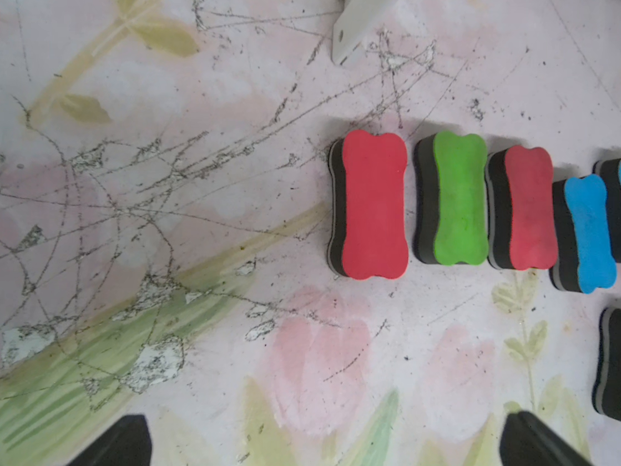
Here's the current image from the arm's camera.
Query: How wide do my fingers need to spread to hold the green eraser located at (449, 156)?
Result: Roughly 3.8 cm.
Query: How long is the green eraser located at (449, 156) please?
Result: Roughly 6.9 cm.
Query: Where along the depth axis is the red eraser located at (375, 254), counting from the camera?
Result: Roughly 19.1 cm.
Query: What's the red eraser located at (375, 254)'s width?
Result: Roughly 3.6 cm.
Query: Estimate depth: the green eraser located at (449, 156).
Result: Roughly 20.9 cm.
